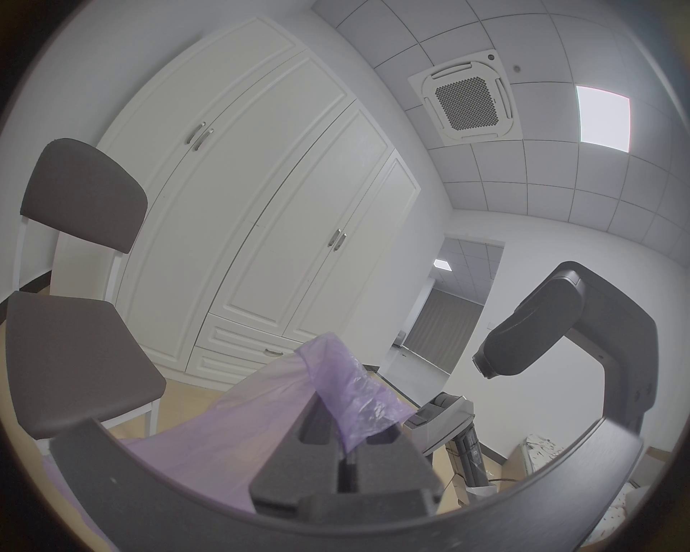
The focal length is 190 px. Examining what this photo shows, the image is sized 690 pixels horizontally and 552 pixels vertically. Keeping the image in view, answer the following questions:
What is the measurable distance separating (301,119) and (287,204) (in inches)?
16.52

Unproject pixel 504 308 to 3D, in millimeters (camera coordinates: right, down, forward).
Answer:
(1874, 375, 1749)

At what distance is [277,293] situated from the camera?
34.66 inches

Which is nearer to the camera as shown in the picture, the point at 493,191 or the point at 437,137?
the point at 437,137

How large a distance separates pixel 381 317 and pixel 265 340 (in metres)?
1.694

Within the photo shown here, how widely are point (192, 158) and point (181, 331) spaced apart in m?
0.718

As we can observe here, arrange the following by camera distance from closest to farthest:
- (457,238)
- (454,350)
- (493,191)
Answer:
1. (493,191)
2. (457,238)
3. (454,350)

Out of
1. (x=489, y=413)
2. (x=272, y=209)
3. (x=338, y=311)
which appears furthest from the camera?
(x=489, y=413)

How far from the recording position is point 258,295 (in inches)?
32.50

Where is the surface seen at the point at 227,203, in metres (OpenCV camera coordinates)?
(-0.470, -0.296, 0.643)

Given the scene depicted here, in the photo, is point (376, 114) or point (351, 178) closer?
point (351, 178)

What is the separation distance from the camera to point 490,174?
1.770 m

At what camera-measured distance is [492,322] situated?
1.789m

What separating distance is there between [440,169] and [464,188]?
17.77 inches

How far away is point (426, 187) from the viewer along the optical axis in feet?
7.219

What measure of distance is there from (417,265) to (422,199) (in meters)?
0.891

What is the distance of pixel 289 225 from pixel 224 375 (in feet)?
2.760

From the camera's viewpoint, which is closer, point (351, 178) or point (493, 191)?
point (351, 178)

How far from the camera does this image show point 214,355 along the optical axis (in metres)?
0.752

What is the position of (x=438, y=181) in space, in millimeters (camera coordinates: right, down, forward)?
(1372, -1394, 2363)

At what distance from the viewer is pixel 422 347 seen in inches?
210.86

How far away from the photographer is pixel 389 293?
229.1 cm

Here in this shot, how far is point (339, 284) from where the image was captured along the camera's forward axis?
3.563ft
